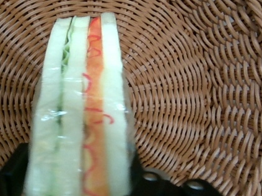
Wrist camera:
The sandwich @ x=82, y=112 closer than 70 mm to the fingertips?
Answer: Yes.
